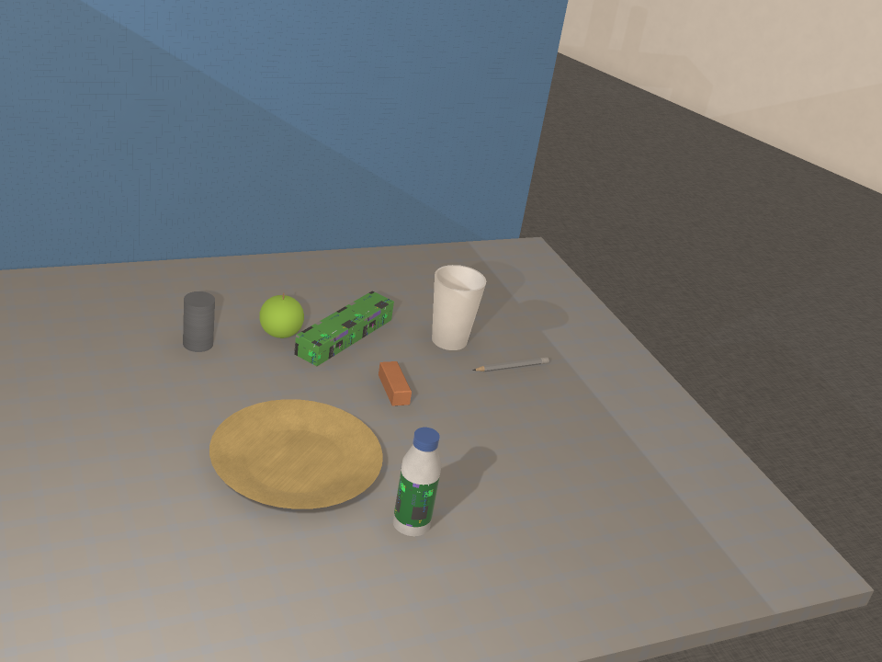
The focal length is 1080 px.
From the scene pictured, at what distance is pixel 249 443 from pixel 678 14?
151.17 inches

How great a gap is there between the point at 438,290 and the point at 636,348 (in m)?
0.362

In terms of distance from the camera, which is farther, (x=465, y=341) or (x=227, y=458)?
(x=465, y=341)

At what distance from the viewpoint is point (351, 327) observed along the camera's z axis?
1.629 meters

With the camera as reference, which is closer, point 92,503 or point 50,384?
point 92,503

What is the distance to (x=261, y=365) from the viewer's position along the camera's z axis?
5.159ft

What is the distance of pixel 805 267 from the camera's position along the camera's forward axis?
359.8cm

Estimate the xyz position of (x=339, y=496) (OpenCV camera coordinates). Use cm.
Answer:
(-12.5, 20.4, 133.3)

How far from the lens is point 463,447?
1480 mm

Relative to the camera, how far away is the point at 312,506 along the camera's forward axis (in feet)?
4.292

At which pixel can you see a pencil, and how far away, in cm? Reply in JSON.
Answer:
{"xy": [513, 364], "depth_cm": 165.8}

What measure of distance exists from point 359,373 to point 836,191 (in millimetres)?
3163

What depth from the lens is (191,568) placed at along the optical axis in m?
1.220

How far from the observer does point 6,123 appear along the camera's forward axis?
1.666 meters

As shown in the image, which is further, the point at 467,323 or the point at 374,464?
the point at 467,323

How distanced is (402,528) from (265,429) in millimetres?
250

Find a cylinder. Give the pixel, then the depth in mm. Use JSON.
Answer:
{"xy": [198, 321], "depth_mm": 1549}

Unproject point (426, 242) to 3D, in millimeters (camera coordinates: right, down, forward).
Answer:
(-28, -171, 2090)

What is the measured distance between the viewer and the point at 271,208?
75.63 inches
